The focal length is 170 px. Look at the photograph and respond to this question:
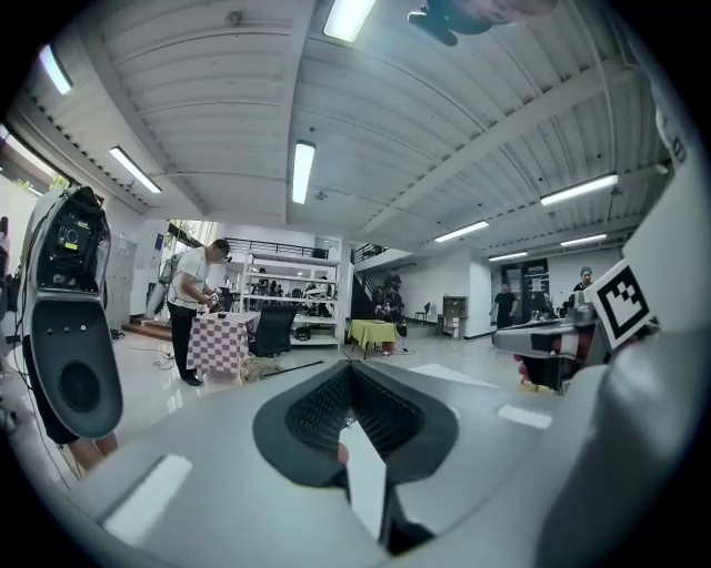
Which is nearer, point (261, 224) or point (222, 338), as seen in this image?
point (222, 338)

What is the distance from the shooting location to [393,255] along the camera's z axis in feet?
19.270

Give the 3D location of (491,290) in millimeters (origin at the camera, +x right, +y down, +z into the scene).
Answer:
(5243, 353, 5203)

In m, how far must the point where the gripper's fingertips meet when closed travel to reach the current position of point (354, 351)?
3.600

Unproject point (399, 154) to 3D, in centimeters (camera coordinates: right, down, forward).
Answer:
(61.9, -162.3, 181.7)

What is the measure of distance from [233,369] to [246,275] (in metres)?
1.921

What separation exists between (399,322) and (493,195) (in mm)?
3050

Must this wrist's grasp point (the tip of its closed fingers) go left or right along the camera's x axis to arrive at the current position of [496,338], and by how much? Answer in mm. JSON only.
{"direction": "right", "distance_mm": 177}

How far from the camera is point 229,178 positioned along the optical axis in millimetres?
2178

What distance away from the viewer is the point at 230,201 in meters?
2.886

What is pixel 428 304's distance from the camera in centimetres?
574.9

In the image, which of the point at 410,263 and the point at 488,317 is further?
the point at 410,263

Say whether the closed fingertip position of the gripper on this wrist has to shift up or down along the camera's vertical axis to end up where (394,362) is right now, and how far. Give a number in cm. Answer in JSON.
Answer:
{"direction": "down", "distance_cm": 146.5}

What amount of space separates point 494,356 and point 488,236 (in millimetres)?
3095

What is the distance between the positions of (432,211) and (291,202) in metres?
2.845

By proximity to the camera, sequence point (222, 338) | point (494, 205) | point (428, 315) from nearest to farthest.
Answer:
point (222, 338) → point (494, 205) → point (428, 315)

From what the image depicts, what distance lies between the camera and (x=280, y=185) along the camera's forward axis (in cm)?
233.7

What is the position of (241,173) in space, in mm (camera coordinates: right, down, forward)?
(-1736, -1706, 2118)

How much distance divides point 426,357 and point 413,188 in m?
3.196

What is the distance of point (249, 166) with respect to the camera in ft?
6.574

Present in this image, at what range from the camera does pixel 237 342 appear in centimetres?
155.8

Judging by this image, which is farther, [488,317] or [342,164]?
[488,317]

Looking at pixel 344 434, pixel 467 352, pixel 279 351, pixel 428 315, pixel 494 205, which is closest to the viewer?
pixel 344 434

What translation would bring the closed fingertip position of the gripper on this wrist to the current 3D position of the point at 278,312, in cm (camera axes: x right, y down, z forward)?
(-85.1, 31.4, 173.0)

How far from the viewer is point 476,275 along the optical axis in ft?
15.317

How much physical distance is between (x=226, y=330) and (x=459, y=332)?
5.716 m

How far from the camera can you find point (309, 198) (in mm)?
2933
